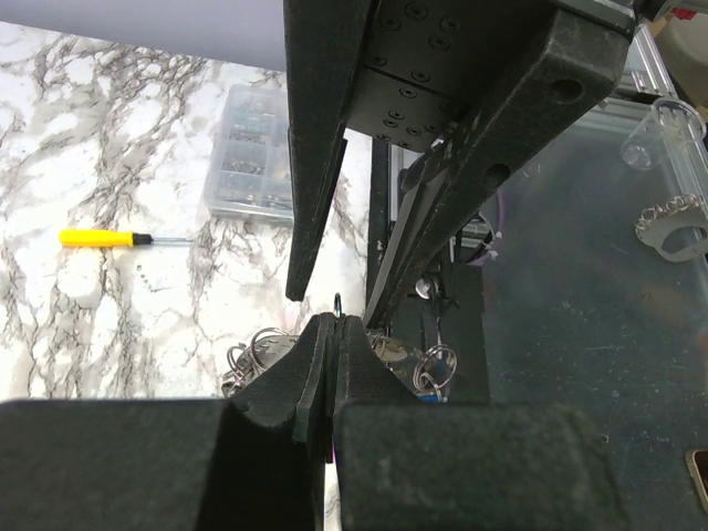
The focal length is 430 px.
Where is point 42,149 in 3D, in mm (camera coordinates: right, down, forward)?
(-407, -156, 553)

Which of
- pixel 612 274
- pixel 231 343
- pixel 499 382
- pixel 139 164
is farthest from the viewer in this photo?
pixel 612 274

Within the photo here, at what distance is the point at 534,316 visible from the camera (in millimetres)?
574

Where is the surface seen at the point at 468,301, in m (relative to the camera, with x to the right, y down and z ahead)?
(0.144, 0.040, 0.565)

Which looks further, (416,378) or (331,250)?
(331,250)

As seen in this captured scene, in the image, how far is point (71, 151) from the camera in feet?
1.834

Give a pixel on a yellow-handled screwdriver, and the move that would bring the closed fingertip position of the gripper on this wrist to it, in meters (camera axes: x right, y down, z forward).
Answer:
(106, 236), offset (-0.286, -0.059, 0.352)

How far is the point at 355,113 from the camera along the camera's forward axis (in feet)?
0.570

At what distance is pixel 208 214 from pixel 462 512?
569mm

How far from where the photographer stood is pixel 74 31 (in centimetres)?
66.6

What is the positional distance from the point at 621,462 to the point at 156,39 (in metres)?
0.879

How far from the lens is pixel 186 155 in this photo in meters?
0.587

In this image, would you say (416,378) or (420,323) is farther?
(420,323)

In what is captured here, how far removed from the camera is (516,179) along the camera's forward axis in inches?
26.60

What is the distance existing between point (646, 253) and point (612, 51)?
680 millimetres

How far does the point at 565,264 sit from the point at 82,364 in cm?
62.2

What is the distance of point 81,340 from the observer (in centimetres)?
46.0

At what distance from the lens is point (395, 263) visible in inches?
6.33
